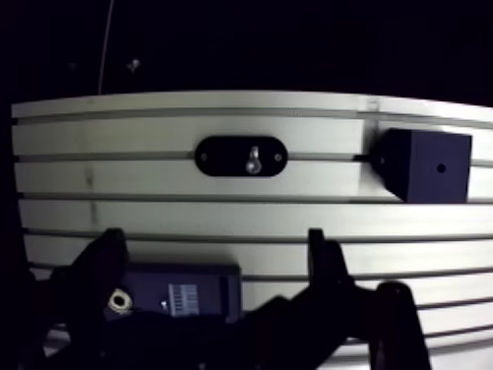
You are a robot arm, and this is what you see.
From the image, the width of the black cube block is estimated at 7.3 centimetres.
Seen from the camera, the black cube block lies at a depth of 36.6 centimetres.
